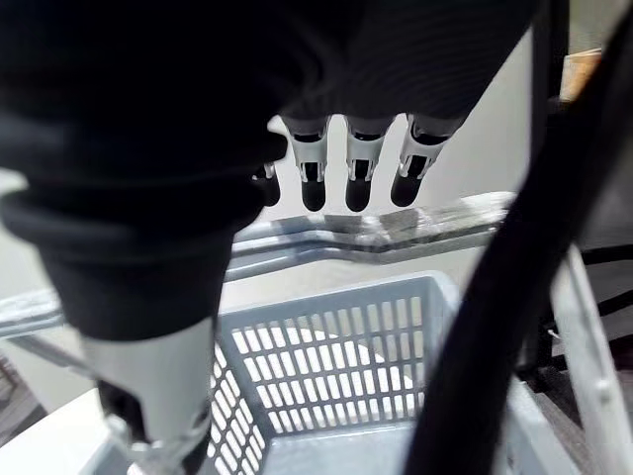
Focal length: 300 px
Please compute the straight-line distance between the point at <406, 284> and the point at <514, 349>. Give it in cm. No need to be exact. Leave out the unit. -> 26
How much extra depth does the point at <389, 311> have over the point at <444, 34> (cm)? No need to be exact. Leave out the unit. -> 26
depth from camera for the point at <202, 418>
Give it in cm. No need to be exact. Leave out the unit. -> 8
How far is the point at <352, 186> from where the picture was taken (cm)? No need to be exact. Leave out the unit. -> 17
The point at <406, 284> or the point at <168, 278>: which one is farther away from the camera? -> point at <406, 284>
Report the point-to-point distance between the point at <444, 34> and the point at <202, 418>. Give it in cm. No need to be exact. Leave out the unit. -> 11
